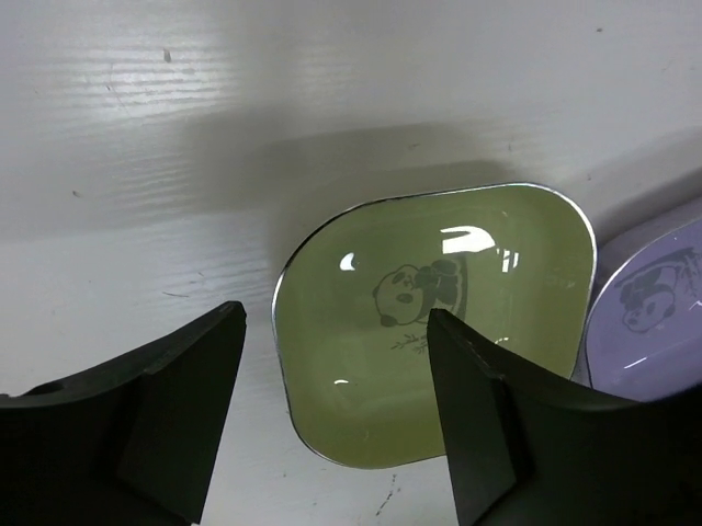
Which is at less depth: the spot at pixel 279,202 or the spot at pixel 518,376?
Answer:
The spot at pixel 518,376.
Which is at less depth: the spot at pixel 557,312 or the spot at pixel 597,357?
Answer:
The spot at pixel 557,312.
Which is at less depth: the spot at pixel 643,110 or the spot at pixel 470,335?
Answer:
The spot at pixel 470,335.
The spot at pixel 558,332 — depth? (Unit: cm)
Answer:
21.7 cm.
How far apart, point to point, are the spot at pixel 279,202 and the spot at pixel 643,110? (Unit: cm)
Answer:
17.5 cm.
